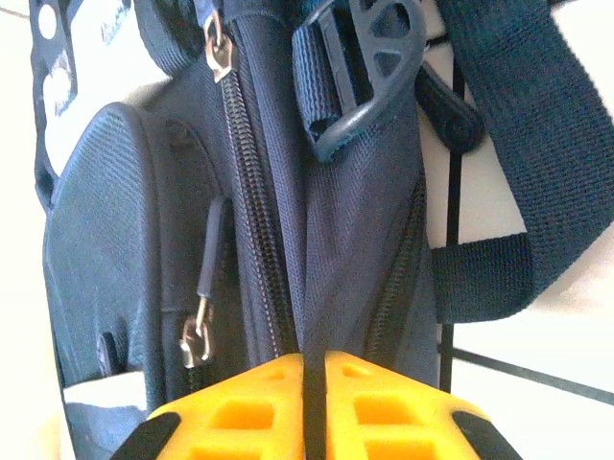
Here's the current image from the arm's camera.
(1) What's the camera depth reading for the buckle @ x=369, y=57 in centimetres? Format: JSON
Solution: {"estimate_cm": 8}
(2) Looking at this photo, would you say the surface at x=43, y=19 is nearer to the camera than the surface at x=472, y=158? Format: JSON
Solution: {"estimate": false}
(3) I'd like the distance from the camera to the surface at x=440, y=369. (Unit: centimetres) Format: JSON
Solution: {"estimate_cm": 12}
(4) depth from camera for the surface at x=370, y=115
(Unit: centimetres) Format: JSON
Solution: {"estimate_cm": 8}
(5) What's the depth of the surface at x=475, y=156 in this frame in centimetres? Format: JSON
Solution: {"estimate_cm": 11}
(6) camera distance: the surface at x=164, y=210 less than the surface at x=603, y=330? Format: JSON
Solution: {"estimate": false}
